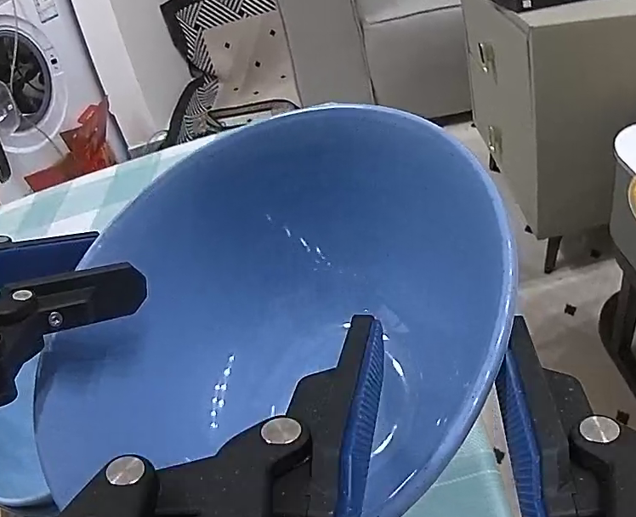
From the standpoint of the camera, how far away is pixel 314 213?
0.682 feet

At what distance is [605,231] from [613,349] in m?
0.31

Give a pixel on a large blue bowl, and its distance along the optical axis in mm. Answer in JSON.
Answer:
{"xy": [275, 261], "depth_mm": 217}

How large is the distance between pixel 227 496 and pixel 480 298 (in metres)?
0.09

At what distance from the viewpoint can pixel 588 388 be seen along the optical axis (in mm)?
716

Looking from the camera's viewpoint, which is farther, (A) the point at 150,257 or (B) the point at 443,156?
(A) the point at 150,257

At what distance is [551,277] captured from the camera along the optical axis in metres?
0.89

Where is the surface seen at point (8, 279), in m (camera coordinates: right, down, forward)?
(-0.128, 0.012, 0.186)

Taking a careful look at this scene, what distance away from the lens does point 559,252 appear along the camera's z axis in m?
0.93

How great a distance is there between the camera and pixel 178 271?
0.21 m

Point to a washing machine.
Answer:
[2, 76]

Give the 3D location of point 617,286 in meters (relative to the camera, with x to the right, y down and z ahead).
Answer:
(0.531, 0.060, 0.826)

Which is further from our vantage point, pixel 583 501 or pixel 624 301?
pixel 624 301

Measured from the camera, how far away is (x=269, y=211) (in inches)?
8.48

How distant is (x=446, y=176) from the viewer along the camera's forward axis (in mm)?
156

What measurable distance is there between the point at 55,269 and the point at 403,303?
0.463 feet

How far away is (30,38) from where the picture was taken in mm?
1339

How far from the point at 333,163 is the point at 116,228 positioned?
0.09 meters

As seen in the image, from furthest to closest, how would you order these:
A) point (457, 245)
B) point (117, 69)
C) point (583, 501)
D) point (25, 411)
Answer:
point (117, 69)
point (25, 411)
point (457, 245)
point (583, 501)
